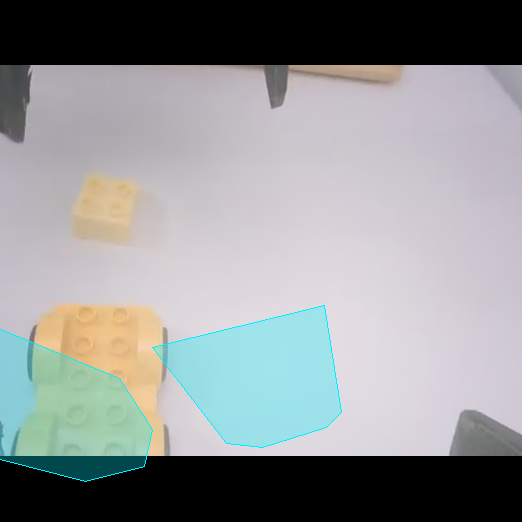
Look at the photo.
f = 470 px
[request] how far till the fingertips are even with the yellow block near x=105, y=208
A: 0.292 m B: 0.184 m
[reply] B
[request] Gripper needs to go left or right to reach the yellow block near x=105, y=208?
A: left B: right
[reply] A
